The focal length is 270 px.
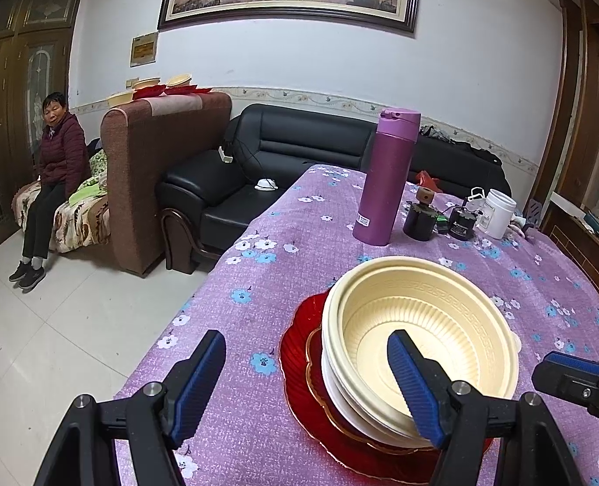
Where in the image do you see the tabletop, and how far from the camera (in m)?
[264,470], 0.135 m

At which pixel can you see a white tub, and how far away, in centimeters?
(498,212), 52.1 centimeters

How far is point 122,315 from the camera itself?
108.5 cm

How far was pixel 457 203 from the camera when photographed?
2.235 feet

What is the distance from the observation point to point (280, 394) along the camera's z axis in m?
0.193

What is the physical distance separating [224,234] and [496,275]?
3.645 ft

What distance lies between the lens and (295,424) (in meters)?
0.172

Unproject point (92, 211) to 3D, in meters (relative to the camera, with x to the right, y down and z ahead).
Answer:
(-1.120, -0.193, 1.135)

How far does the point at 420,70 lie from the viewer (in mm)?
1384

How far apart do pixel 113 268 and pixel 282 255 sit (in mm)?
1488

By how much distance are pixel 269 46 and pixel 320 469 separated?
6.812 ft

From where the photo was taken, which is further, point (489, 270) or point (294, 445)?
point (489, 270)

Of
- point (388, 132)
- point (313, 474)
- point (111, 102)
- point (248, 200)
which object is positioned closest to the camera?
point (313, 474)

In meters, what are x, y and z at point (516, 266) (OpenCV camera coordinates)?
(0.467, 0.042, 0.437)

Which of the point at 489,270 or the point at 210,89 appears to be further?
the point at 210,89

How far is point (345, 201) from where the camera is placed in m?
0.570

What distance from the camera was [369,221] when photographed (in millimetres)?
410

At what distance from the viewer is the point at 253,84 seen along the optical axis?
1657mm

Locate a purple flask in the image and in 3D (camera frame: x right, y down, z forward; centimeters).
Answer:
(384, 177), at (12.6, -9.9, 37.9)

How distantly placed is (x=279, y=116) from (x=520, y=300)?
1558 millimetres
